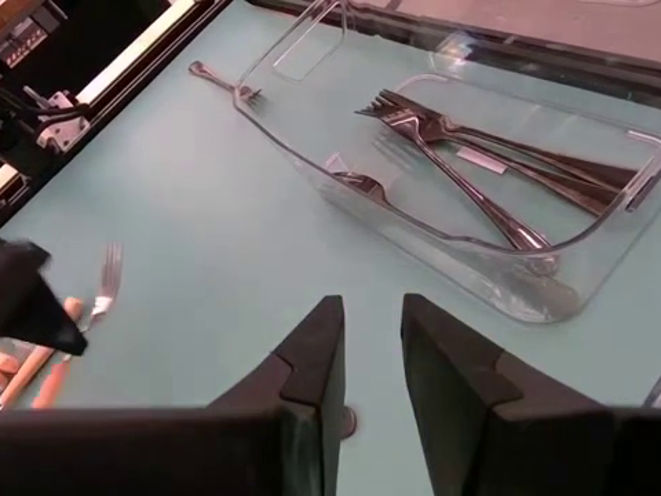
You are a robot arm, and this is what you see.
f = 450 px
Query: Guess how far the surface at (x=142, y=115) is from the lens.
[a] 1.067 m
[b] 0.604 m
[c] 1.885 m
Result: [b]
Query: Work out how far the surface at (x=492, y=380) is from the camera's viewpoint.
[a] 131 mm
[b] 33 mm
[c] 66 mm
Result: [c]
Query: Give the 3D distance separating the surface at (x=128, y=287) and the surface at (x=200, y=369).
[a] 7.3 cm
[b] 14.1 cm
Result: [b]
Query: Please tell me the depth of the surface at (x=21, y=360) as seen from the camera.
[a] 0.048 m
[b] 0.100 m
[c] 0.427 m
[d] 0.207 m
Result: [c]
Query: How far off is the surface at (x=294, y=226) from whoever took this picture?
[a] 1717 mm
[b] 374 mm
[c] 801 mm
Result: [b]
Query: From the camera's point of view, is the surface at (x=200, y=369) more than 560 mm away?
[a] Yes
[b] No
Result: [b]
